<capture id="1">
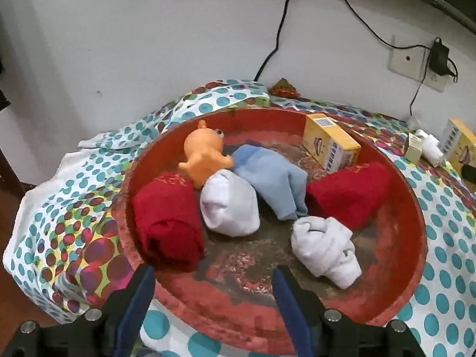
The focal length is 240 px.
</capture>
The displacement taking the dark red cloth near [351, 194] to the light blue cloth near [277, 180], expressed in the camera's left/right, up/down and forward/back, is 2.9 in left, 0.5 in up and 0.3 in forward.
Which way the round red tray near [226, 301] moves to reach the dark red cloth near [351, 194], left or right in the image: right.
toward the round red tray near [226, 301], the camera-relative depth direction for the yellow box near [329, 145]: closer
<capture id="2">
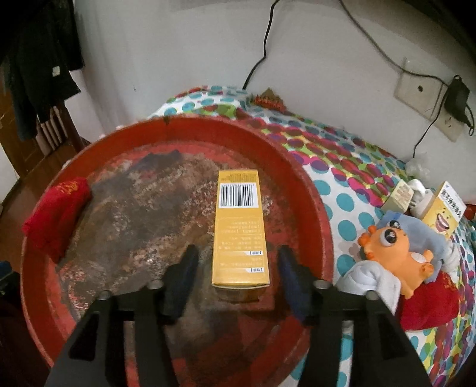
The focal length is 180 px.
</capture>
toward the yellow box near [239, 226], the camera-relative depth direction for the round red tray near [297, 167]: closer
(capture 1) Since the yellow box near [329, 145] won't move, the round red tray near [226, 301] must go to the right in the image to meet it.
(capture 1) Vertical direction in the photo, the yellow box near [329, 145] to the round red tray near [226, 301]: down.
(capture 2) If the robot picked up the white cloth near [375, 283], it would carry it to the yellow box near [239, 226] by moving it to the left in the frame.
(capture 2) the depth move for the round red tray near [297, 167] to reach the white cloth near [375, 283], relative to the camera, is closer
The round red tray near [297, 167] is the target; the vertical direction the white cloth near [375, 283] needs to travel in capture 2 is up.
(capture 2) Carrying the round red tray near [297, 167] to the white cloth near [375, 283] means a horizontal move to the right in the frame.
